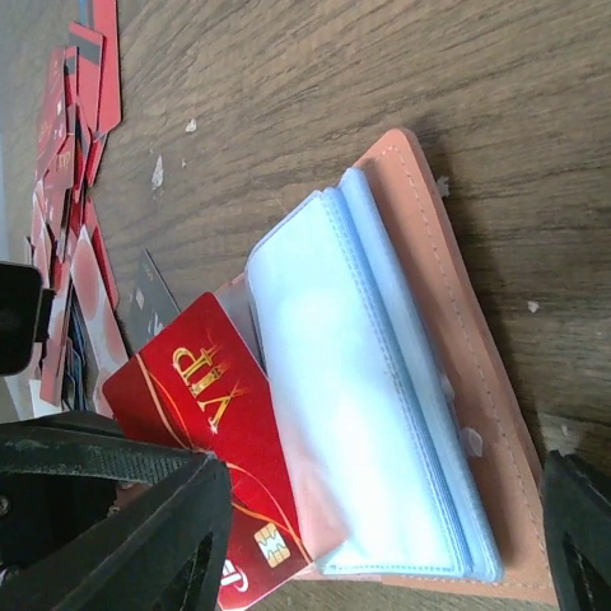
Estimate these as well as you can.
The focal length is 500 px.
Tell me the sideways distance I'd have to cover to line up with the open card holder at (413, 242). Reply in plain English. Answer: Roughly 6 millimeters to the right.
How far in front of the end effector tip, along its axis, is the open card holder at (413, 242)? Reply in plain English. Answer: Around 35 millimeters forward.
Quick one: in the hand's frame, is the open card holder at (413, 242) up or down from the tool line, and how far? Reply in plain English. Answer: Move the gripper 37 millimeters up.
